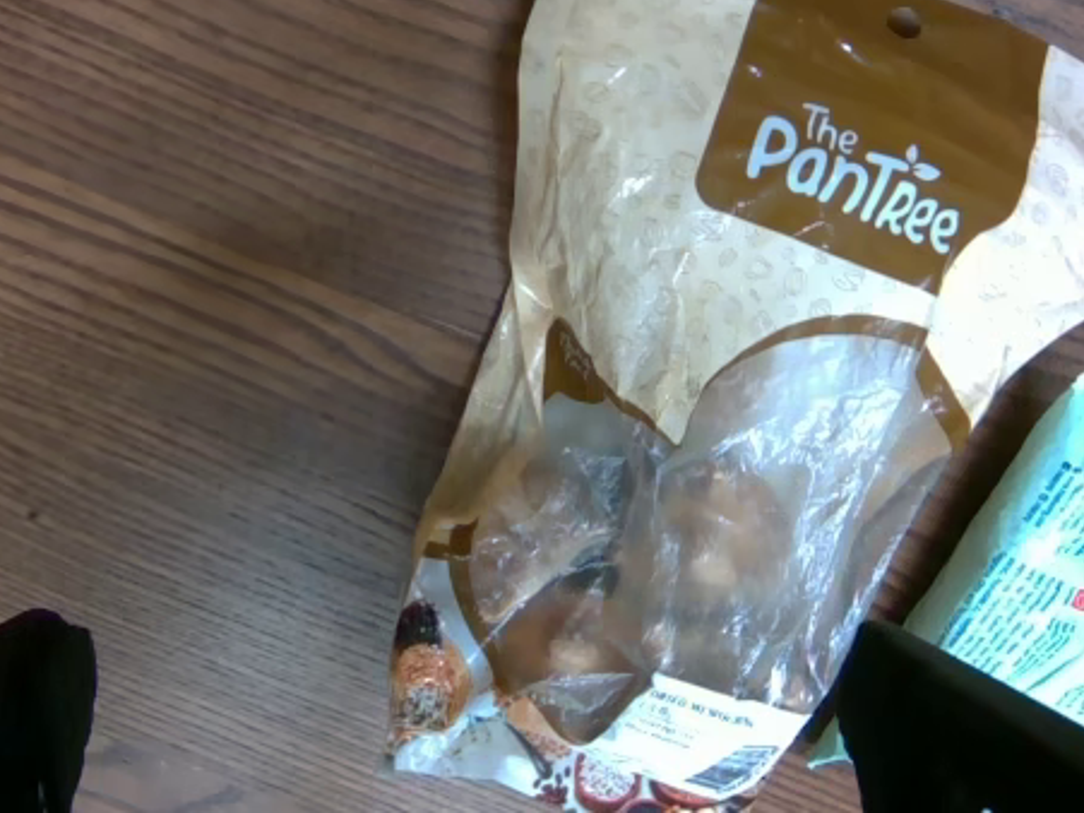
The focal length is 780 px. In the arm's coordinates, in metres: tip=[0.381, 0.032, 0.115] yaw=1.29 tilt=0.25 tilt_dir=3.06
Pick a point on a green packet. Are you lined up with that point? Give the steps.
Green packet: at (1070, 600)
Going straight down, the gripper lands at: (470, 422)
Error right in the picture ~ 0.148 m
Error up in the picture ~ -0.036 m
Picture right, in the arm's axes = (cos(yaw), sin(yaw)) = (cos(1.29), sin(1.29)) = (0.277, 0.961)
Picture up, in the arm's axes = (-sin(yaw), cos(yaw)) = (-0.961, 0.277)
Move = error right * picture right + error up * picture up = 0.148 * (0.277, 0.961) + (-0.036) * (-0.961, 0.277) = (0.076, 0.132) m
New position = tip + move = (0.381, 0.032) + (0.076, 0.132) = (0.457, 0.164) m
Length of the move = sqrt(0.076**2 + 0.132**2) = 0.152 m
Lined up (within 0.02 m)? 0.152 >= 0.02, so no
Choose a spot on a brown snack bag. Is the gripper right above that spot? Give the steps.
Brown snack bag: at (842, 184)
Going straight down, the gripper lands at: (470, 422)
Error right in the picture ~ 0.076 m
Error up in the picture ~ 0.060 m
Picture right, in the arm's axes = (cos(yaw), sin(yaw)) = (cos(1.29), sin(1.29)) = (0.277, 0.961)
Picture up, in the arm's axes = (-sin(yaw), cos(yaw)) = (-0.961, 0.277)
Move = error right * picture right + error up * picture up = 0.076 * (0.277, 0.961) + 0.060 * (-0.961, 0.277) = (-0.037, 0.090) m
New position = tip + move = (0.381, 0.032) + (-0.037, 0.090) = (0.344, 0.122) m
Length of the move = sqrt((-0.037)**2 + 0.090**2) = 0.097 m
Lined up (within 0.02 m)? 0.097 >= 0.02, so no
